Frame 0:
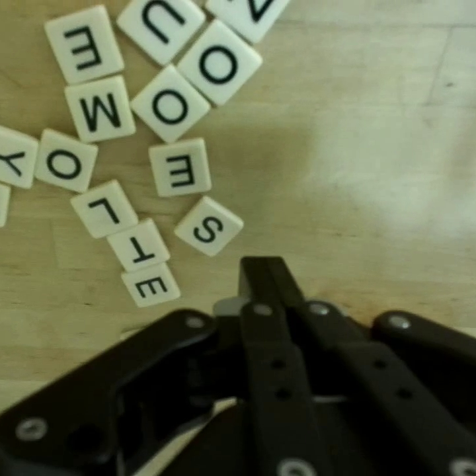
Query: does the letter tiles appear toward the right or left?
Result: left
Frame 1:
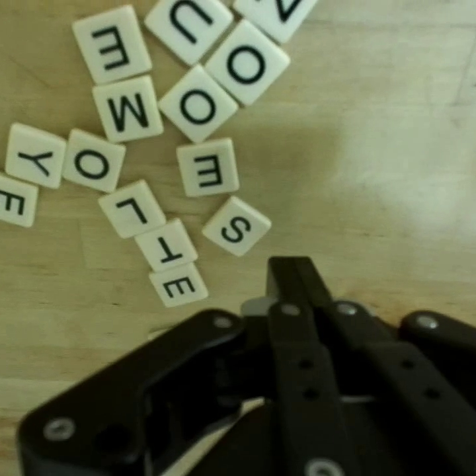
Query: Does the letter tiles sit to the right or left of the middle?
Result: left
